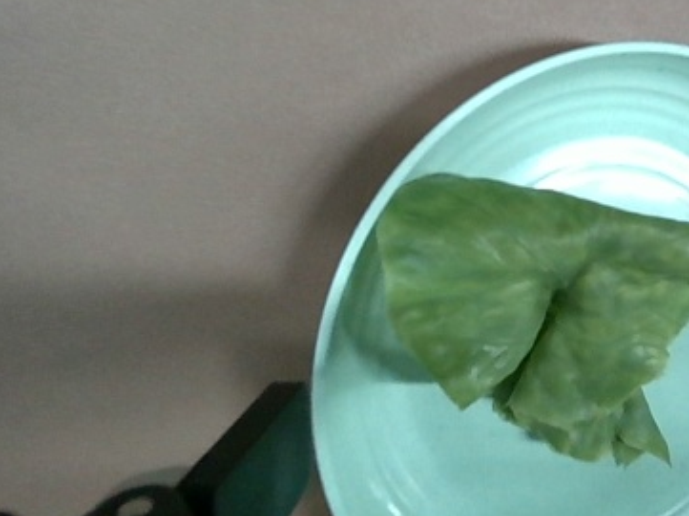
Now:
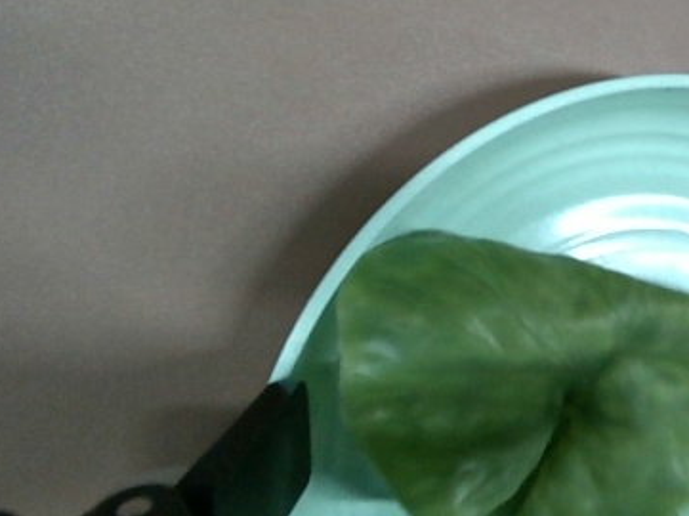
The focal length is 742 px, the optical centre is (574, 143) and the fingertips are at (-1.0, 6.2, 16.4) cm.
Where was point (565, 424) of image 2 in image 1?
[552, 316]
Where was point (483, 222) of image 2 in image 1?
[481, 164]
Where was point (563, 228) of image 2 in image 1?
[543, 165]
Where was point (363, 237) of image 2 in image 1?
[392, 183]
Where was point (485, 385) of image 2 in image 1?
[491, 288]
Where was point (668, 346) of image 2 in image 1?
[629, 256]
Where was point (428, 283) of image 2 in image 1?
[445, 214]
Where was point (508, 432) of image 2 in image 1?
[509, 324]
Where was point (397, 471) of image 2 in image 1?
[429, 353]
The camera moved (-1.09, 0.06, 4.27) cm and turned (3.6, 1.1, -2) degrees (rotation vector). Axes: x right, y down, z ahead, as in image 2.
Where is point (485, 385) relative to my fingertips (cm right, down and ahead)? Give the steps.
Match in image 1: (491, 288)
Lens distortion: small
With the camera's turn undone = (491, 288) rotated by (-3.6, -1.1, 2) degrees = (469, 334)
Shift in y = 334 − 385 = -51 px
Pixels from centre = 334 − 143 = 191 px
Depth = (focal length × move down − pixels from centre × move ahead) ÷ shift = (742 × 0.06 − 191 × 4.27) ÷ (-51) = (44.52 − 815.57) ÷ (-51) = -771.05 ÷ (-51) = 15.1 cm
Right of the camera = (x − centre x) × depth ÷ focal length = (485 − 574) × 15.1 ÷ 742 = -1.8 cm
Down from the camera = (y − centre y) × depth ÷ focal length = (385 − 143) × 15.1 ÷ 742 = 4.9 cm
From the fingertips = (right, down, depth) − fingertips = (-1.8, 4.9, 15.1) − (-1.0, 6.2, 16.4) = (-0.8, -1.3, -1.3) cm
Would the fingertips close on that exact spot? maybe
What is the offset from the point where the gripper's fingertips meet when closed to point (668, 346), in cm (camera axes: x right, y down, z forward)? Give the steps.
Match in image 1: (629, 256)
Lens distortion: small
With the camera's turn undone = (629, 256) rotated by (-3.6, -1.1, 2) degrees = (610, 306)
Shift in x = 610 − 668 = -58 px
Pixels from centre = 610 − 574 = 36 px
Depth = (focal length × move right − pixels from centre × move ahead) ÷ shift = (742 × (-1.09) − 36 × 4.27) ÷ (-58) = (-808.78 − 153.72) ÷ (-58) = -962.5 ÷ (-58) = 16.6 cm
Right of the camera = (x − centre x) × depth ÷ focal length = (668 − 574) × 16.6 ÷ 742 = 2.1 cm
Down from the camera = (y − centre y) × depth ÷ focal length = (346 − 143) × 16.6 ÷ 742 = 4.5 cm
From the fingertips = (right, down, depth) − fingertips = (2.1, 4.5, 16.6) − (-1.0, 6.2, 16.4) = (3.1, -1.7, 0.2) cm
Would the fingertips close on that exact spot? maybe
